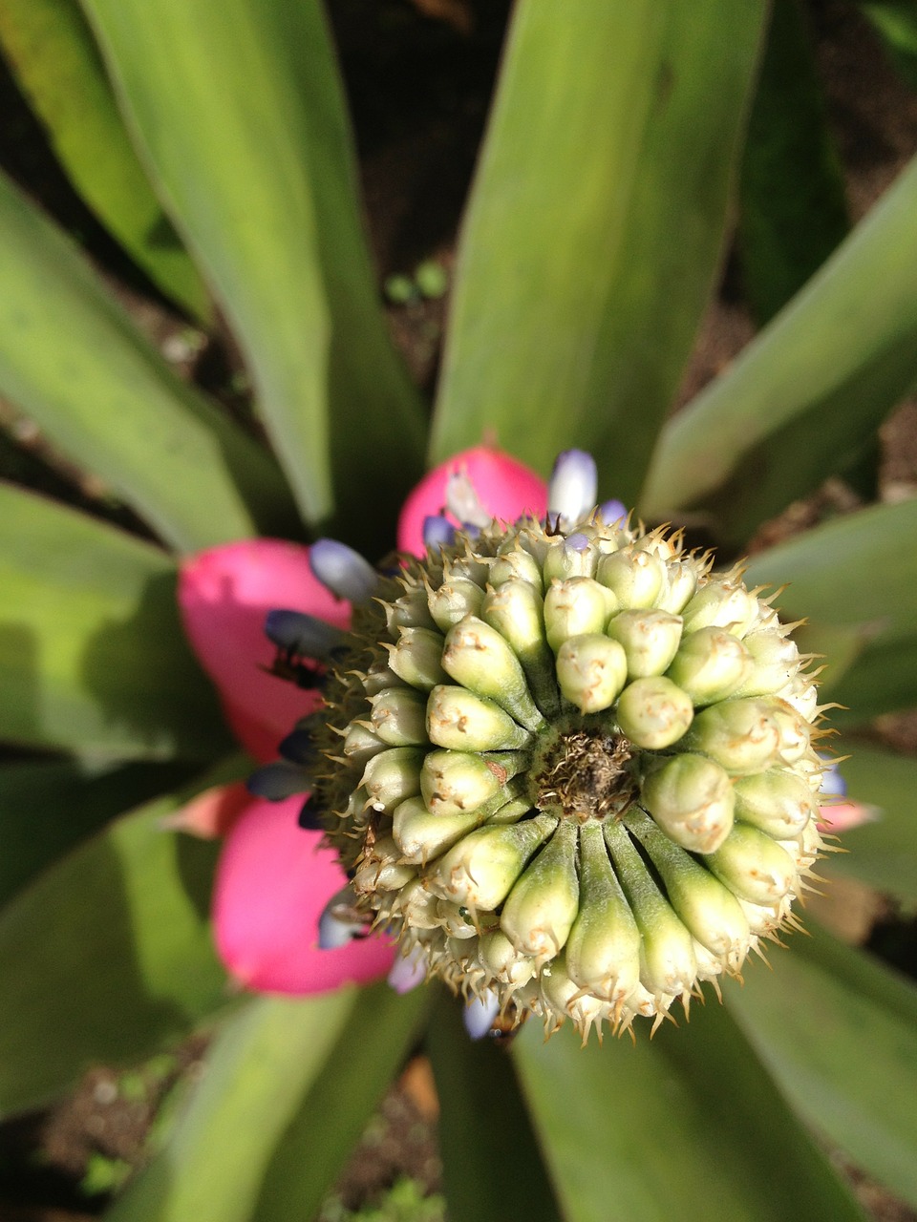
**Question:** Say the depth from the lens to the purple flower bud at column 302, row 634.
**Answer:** About 18.4 centimetres.

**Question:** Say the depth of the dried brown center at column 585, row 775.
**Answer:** About 14.2 centimetres.

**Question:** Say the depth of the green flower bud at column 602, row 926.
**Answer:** About 14.0 centimetres.

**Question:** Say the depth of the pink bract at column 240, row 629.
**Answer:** About 20.9 centimetres.

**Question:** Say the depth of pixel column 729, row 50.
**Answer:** About 20.3 centimetres.

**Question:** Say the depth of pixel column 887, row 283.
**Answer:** About 22.2 centimetres.

